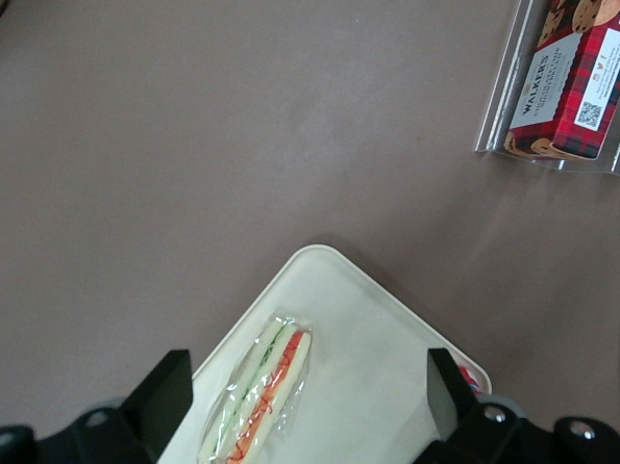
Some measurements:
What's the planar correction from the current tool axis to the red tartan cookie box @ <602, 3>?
right by 0.200 m, up by 0.188 m
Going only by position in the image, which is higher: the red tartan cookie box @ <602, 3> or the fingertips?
the red tartan cookie box @ <602, 3>
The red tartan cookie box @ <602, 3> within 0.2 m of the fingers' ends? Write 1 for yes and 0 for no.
0
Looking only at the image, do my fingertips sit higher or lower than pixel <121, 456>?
higher
